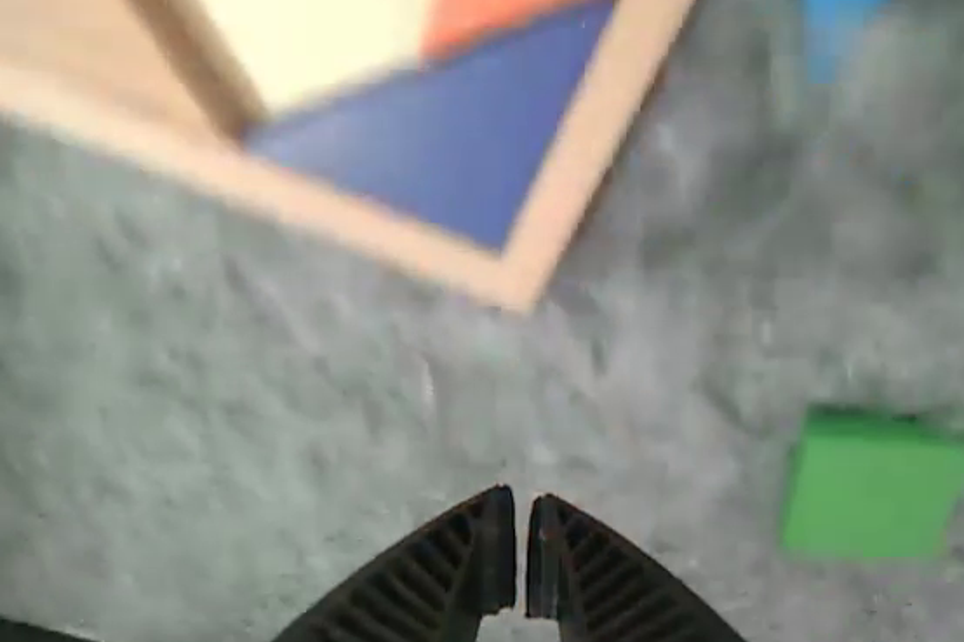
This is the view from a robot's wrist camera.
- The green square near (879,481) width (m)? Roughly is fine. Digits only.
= 0.04
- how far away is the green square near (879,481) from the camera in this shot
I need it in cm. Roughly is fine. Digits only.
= 17
